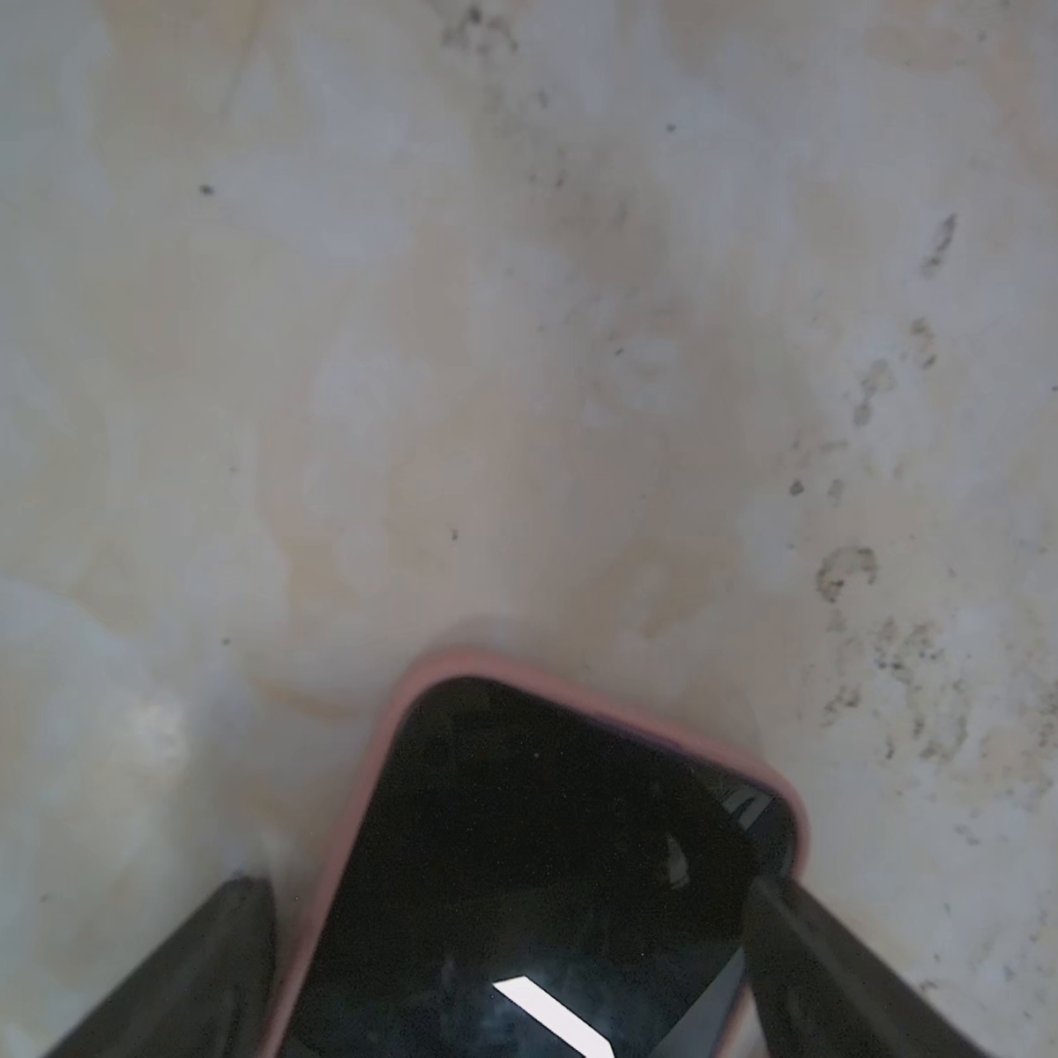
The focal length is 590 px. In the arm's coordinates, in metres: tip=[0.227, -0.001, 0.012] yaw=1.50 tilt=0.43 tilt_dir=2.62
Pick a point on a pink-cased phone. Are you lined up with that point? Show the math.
Pink-cased phone: pixel (458, 663)
Going straight down, the gripper lands at: (489, 888)
Gap right in the picture ≈ -0.005 m
Gap up in the picture ≈ 0.036 m
Picture right, in the arm's axes = (cos(yaw), sin(yaw)) = (cos(1.50), sin(1.50)) = (0.071, 0.997)
Picture up, in the arm's axes = (-sin(yaw), cos(yaw)) = (-0.997, 0.071)
Move = gap right × picture right + gap up × picture up = -0.005 × (0.071, 0.997) + 0.036 × (-0.997, 0.071) = (-0.036, -0.002) m
Goal = tip + move = (0.227, -0.001) + (-0.036, -0.002) = (0.191, -0.003) m
Distance to move = √((-0.036)² + (-0.002)²) = 0.036 m
Lined up (within 0.02 m)? 0.036 ≥ 0.02, so no
